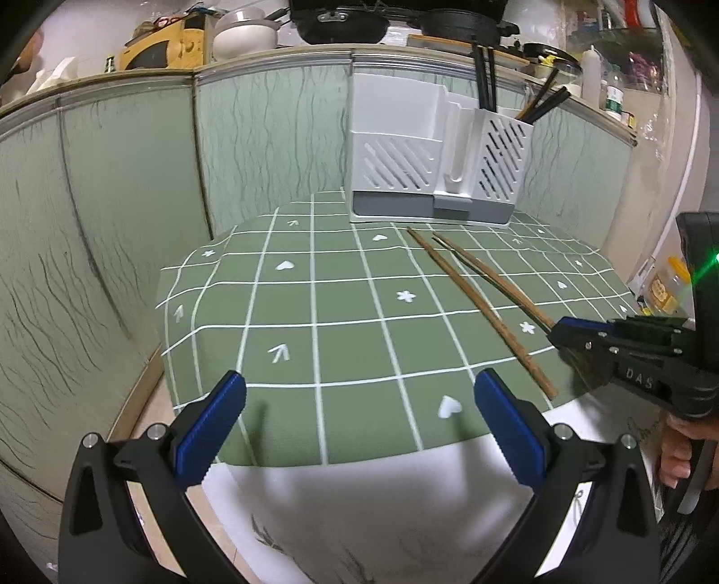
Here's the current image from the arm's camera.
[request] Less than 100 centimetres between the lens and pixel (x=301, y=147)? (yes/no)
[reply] Yes.
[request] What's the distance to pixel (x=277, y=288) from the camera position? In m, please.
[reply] 0.220 metres.
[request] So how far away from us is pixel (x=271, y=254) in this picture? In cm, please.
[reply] 26.1 centimetres.
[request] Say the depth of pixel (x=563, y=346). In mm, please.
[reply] 181 millimetres.
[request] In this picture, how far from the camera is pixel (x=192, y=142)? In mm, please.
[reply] 601 millimetres.
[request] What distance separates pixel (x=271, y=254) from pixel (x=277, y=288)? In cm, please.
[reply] 5.7 centimetres.
